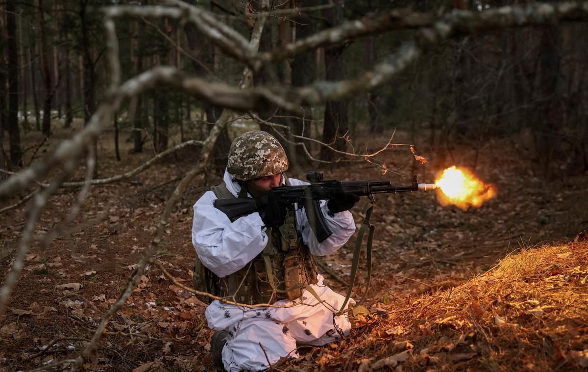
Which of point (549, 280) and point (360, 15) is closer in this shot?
point (549, 280)

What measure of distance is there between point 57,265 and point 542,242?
665cm

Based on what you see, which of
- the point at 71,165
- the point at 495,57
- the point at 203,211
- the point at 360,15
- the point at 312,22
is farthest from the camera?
the point at 495,57

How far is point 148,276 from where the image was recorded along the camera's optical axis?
6180 mm

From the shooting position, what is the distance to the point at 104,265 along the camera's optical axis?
6.32 meters

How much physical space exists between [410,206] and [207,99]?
9271 millimetres

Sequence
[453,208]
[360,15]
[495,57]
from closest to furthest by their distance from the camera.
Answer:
[453,208]
[360,15]
[495,57]

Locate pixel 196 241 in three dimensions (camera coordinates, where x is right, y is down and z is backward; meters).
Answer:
(-0.88, 0.50, -4.16)

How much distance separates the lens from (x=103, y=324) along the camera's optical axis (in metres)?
2.66

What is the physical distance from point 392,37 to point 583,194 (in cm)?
977

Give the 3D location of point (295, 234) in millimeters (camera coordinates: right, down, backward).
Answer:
(17, 472, -4500)

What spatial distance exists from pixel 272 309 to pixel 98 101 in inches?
469

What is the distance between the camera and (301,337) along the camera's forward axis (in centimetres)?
447

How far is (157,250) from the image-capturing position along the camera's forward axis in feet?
23.1

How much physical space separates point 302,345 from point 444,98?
881 centimetres

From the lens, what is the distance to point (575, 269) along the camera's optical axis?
393 centimetres

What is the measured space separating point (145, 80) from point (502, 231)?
26.3 ft

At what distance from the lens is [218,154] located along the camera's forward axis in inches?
419

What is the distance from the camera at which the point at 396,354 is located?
350cm

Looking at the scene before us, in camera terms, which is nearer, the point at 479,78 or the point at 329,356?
the point at 329,356

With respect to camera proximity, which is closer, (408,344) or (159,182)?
(408,344)

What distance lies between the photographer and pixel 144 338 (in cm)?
486

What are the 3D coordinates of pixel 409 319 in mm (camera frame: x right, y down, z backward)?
(1042, 1196, -4141)
